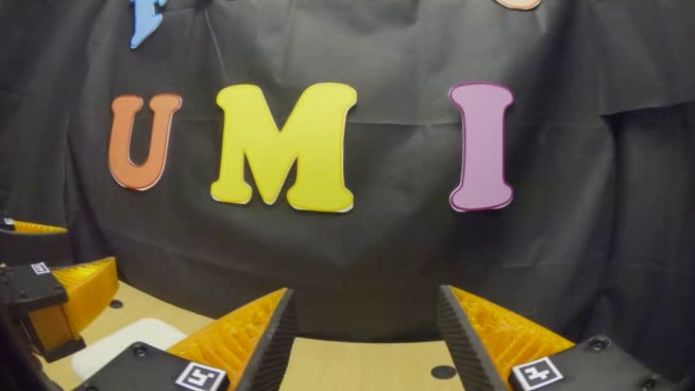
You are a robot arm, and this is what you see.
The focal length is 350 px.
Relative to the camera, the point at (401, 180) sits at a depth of 78.7 centimeters.
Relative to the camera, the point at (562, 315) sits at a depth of 78.6 centimeters.
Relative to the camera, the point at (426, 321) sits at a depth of 83.6 centimeters.
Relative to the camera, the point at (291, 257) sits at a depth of 84.0 centimeters.
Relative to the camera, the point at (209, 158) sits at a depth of 86.2 centimeters.
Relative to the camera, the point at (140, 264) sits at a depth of 95.4 centimeters.
